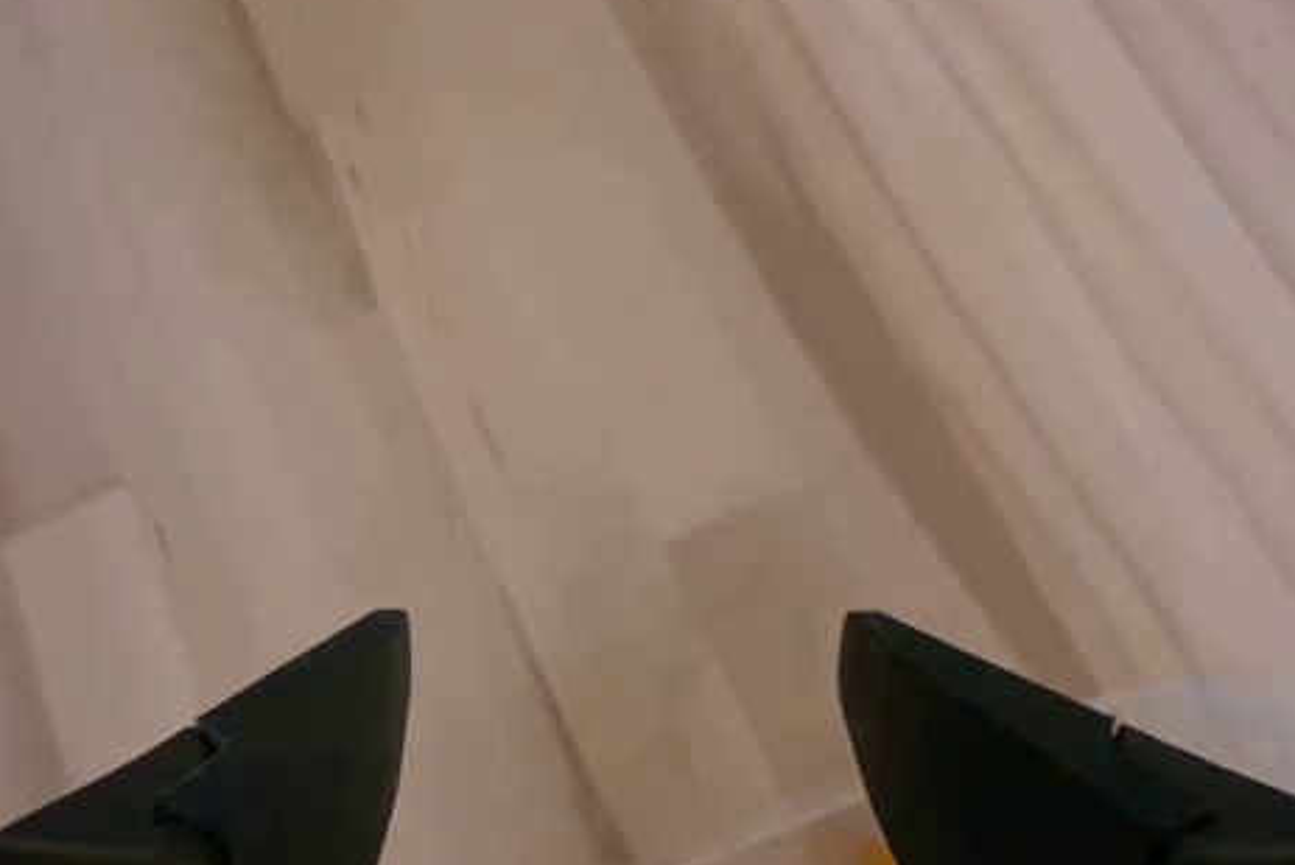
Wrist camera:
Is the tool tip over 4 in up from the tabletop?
Yes.
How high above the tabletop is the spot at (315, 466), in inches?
0.0 in.
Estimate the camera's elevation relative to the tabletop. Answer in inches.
10.2 in.
